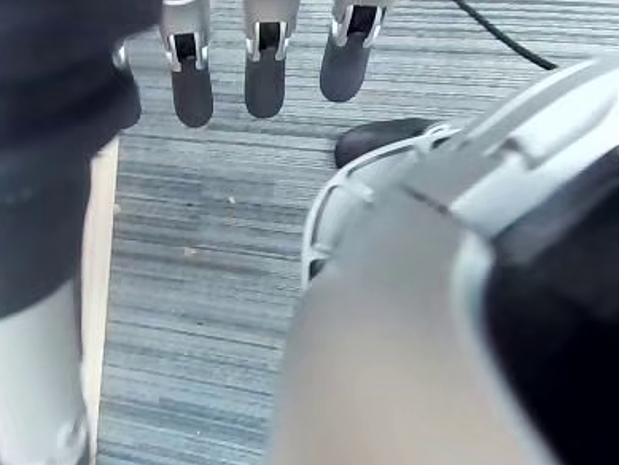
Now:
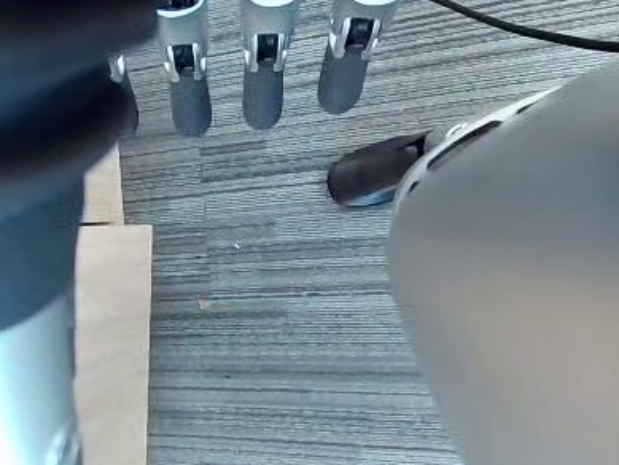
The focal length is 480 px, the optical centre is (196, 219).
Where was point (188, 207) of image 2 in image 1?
[188, 152]
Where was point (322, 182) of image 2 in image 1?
[329, 151]
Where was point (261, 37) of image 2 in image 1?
moved
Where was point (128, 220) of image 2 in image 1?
[123, 155]
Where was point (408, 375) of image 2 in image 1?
hidden
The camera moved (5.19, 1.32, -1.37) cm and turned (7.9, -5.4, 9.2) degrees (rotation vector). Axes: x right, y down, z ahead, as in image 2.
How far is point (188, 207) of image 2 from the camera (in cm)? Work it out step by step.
Same point in image 1: (188, 152)
Lens distortion: small
With the camera's turn undone = (188, 152) rotated by (-7.9, 5.4, -9.2) degrees = (228, 217)
Disparity in x = 228 - 188 = 40 px
Pixels from centre = 228 - 196 = 32 px
Depth = (focal length * move right - pixels from centre * move ahead) / disparity = (480 * 5.19 - 32 * (-1.37)) / 40 = (2491.2 - (-43.84)) / 40 = 2535.04 / 40 = 63.4 cm
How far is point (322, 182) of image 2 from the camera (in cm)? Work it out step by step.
Same point in image 1: (329, 151)
Lens distortion: small
With the camera's turn undone = (329, 151) rotated by (-7.9, 5.4, -9.2) degrees = (369, 192)
Disparity in x = 369 - 322 = 47 px
Pixels from centre = 369 - 196 = 173 px
Depth = (focal length * move right - pixels from centre * move ahead) / disparity = (480 * 5.19 - 173 * (-1.37)) / 47 = (2491.2 - (-237.01)) / 47 = 2728.21 / 47 = 58.0 cm
